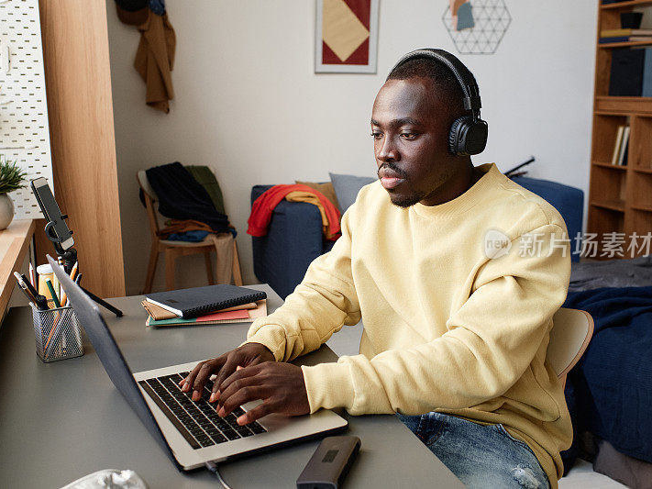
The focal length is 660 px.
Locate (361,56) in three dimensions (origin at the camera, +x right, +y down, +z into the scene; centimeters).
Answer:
(24, -126, 445)

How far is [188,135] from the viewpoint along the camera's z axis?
4.19 meters

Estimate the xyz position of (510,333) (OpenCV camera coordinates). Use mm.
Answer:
(292, 141, 1051)

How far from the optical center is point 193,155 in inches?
166

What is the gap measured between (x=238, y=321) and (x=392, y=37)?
3532 mm

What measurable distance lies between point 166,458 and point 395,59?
4051 millimetres

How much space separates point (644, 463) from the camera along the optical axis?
208cm

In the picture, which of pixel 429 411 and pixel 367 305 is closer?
pixel 429 411

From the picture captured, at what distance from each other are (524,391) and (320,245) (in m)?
2.52

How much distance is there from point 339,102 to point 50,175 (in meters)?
2.37

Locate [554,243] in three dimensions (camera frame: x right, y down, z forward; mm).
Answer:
(385, -2, 1121)

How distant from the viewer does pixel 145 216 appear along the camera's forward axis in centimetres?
417

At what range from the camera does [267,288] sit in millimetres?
1662

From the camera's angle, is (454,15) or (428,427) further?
(454,15)

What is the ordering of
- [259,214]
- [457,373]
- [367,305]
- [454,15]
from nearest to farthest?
[457,373], [367,305], [259,214], [454,15]

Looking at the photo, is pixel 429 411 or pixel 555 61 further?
pixel 555 61

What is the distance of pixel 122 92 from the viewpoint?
3.97 meters

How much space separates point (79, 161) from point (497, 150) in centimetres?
327

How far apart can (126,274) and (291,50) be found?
5.83 feet

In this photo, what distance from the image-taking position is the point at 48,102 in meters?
2.61

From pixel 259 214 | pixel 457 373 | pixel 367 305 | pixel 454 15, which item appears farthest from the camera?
pixel 454 15

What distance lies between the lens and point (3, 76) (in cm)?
244

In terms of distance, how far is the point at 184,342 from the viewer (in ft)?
4.29
